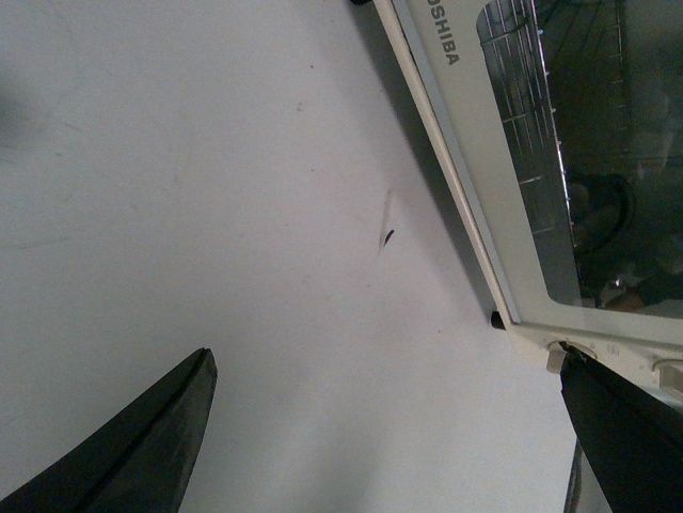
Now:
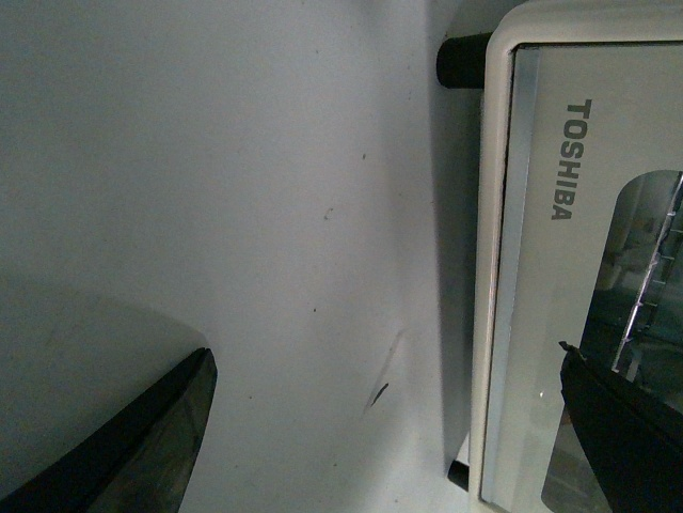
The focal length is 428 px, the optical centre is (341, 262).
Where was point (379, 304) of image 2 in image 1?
[362, 167]
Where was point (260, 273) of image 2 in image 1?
[268, 145]
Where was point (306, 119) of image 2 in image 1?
[265, 50]
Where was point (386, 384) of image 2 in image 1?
[392, 230]
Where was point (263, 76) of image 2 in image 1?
[232, 32]
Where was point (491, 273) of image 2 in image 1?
[433, 122]
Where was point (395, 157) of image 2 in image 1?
[337, 63]
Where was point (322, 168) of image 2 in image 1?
[286, 78]
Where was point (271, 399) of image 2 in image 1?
[302, 227]
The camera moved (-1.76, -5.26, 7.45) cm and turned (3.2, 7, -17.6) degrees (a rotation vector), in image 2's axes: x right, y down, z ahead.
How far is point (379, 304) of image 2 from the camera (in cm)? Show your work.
Same point in image 1: (362, 167)
Lens distortion: small
Without the rotation = (362, 167) rotated by (-3.2, -7, 17.6) degrees = (334, 194)
Shift in y = 194 − 304 = -110 px
Pixels from centre = 194 − 262 = -68 px
Depth = (focal length × move down − pixels from centre × move ahead) ÷ shift = (428 × (-5.26) − (-68) × 7.45) ÷ (-110) = (-2251.28 − (-506.6)) ÷ (-110) = -1744.68 ÷ (-110) = 15.9 cm
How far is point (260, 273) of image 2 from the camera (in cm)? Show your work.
Same point in image 1: (268, 145)
Lens distortion: small
Without the rotation = (268, 145) rotated by (-3.2, -7, 17.6) degrees = (251, 143)
Shift in y = 143 − 273 = -130 px
Pixels from centre = 143 − 262 = -119 px
Depth = (focal length × move down − pixels from centre × move ahead) ÷ shift = (428 × (-5.26) − (-119) × 7.45) ÷ (-130) = (-2251.28 − (-886.55)) ÷ (-130) = -1364.73 ÷ (-130) = 10.5 cm
